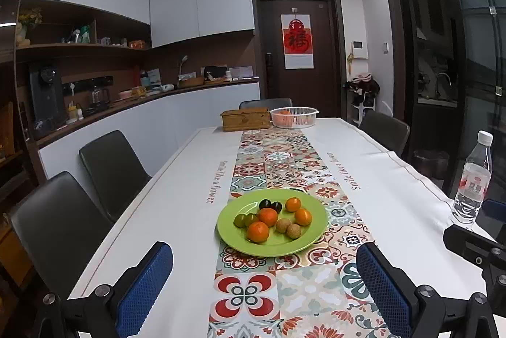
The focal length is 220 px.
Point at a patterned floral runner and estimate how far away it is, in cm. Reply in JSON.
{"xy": [298, 331], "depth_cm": 24.2}
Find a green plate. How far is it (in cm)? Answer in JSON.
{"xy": [277, 245], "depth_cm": 38.6}
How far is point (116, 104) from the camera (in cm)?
139.6
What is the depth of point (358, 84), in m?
2.029
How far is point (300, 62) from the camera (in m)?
2.292
